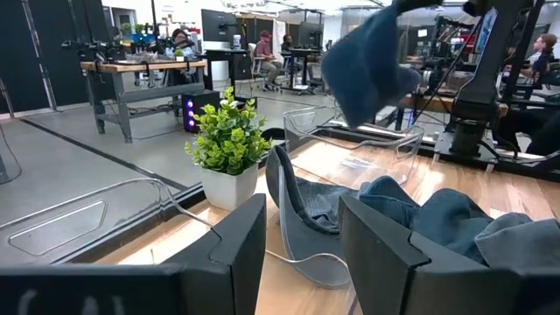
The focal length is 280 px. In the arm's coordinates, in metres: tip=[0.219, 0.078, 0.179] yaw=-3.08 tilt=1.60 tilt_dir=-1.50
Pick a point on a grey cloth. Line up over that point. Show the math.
Grey cloth: pixel (518, 241)
Where the gripper would land: below the picture
Error right in the picture ≈ 0.191 m
Error up in the picture ≈ 0.103 m
Picture right, in the arm's axes = (cos(yaw), sin(yaw)) = (cos(-3.08), sin(-3.08)) = (-0.998, -0.062)
Picture up, in the arm's axes = (-sin(yaw), cos(yaw)) = (0.062, -0.998)
Move = error right × picture right + error up × picture up = 0.191 × (-0.998, -0.062) + 0.103 × (0.062, -0.998) = (-0.184, -0.115) m
Target = tip + move = (0.219, 0.078) + (-0.184, -0.115) = (0.035, -0.037) m
Distance to move = √((-0.184)² + (-0.115)²) = 0.217 m
Lined up already (within 0.02 m)? 0.217 ≥ 0.02, so no
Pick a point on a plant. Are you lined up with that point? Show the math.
Plant: pixel (230, 143)
Where the gripper would land: below the picture
Error right in the picture ≈ -0.081 m
Error up in the picture ≈ 0.281 m
Picture right, in the arm's axes = (cos(yaw), sin(yaw)) = (cos(-3.08), sin(-3.08)) = (-0.998, -0.062)
Picture up, in the arm's axes = (-sin(yaw), cos(yaw)) = (0.062, -0.998)
Move = error right × picture right + error up × picture up = -0.081 × (-0.998, -0.062) + 0.281 × (0.062, -0.998) = (0.098, -0.275) m
Target = tip + move = (0.219, 0.078) + (0.098, -0.275) = (0.317, -0.197) m
Distance to move = √(0.098² + (-0.275)²) = 0.292 m
Lined up (within 0.02 m)? 0.292 ≥ 0.02, so no
